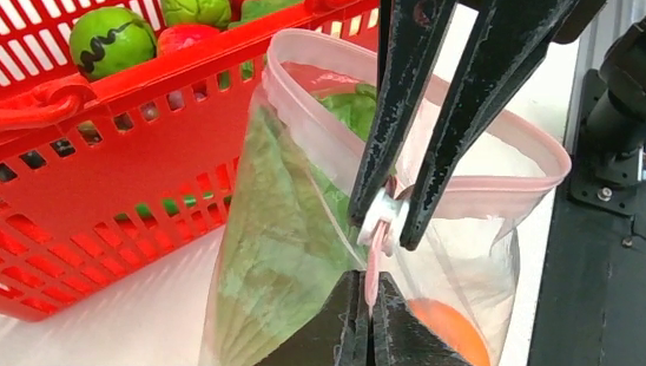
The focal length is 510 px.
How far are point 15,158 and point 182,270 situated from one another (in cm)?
21.1

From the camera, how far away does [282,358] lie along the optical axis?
8.1 cm

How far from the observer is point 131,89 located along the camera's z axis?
10.23 inches

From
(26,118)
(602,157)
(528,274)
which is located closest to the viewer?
(26,118)

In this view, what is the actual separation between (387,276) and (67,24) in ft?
1.75

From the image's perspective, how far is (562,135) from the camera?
0.55 m

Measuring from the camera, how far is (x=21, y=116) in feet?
0.78

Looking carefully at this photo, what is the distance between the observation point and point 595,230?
0.48m

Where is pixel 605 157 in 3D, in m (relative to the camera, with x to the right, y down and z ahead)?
(0.310, -0.028, 0.521)

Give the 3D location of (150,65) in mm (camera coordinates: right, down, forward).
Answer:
(-85, -58, 265)

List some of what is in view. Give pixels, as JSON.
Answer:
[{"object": "cabbage", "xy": [282, 239]}]

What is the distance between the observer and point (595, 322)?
42.6 centimetres

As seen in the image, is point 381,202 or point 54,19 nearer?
point 381,202

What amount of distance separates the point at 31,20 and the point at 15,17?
0.041ft

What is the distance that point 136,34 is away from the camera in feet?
1.68

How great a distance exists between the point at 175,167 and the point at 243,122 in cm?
5.5

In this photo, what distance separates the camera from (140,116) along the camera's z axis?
0.29 m

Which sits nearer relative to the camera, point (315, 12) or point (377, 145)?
point (377, 145)
